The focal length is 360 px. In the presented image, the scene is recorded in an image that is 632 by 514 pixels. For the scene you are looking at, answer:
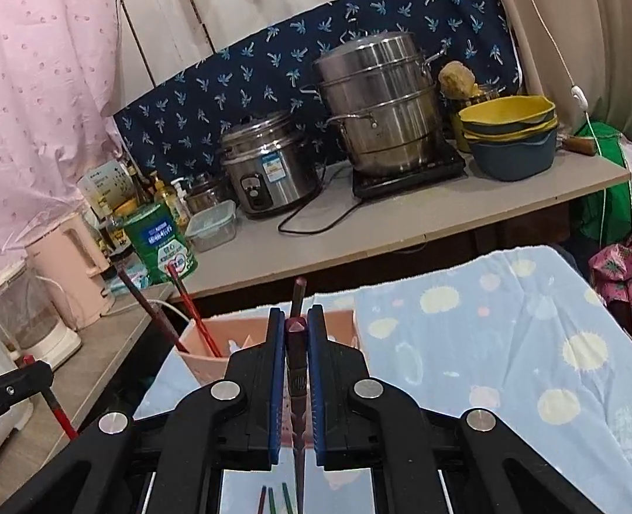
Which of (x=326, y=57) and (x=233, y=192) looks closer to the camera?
(x=326, y=57)

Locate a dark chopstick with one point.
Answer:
[296,422]

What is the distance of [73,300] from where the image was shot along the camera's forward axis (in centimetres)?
69.3

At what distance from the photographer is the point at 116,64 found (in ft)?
3.70

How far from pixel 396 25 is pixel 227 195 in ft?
2.57

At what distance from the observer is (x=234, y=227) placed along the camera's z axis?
0.96 meters

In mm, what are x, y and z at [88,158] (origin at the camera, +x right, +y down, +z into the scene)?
(-808, -339, 1073)

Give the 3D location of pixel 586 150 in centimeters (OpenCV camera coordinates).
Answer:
(64.5, -23.3, 65.4)

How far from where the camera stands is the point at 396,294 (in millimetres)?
559

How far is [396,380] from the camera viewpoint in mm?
413

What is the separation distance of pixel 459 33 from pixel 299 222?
2.470 ft

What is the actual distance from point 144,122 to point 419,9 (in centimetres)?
104.3

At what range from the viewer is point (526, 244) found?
0.76 metres

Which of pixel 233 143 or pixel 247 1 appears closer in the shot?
pixel 233 143

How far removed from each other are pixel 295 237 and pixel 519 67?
2.722 feet

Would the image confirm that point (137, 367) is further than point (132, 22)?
No

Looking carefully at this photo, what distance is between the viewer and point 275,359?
94mm

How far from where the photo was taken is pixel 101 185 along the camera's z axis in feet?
3.59
